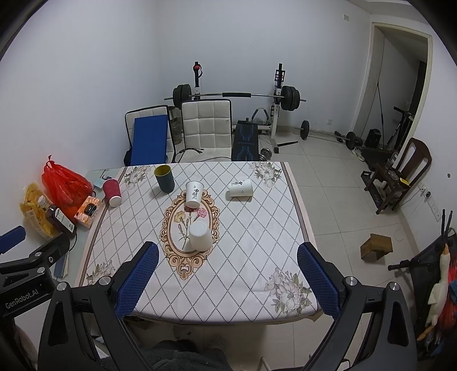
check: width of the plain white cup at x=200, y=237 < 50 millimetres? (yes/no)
no
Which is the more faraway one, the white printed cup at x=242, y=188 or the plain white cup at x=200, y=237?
the white printed cup
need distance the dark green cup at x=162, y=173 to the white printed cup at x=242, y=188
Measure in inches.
approximately 13.1 inches
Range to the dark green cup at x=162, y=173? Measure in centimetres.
approximately 69.8 centimetres
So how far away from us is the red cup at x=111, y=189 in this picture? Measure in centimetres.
approximately 65.4 centimetres
